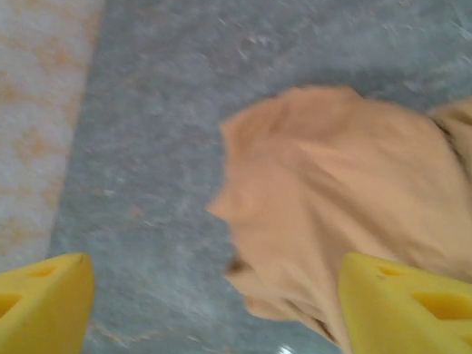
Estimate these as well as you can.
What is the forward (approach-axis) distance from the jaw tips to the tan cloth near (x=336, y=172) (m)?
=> 0.113m more.
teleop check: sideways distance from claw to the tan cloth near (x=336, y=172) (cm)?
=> Probably 7.3cm to the right.
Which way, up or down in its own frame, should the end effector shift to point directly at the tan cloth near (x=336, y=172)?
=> It's down.
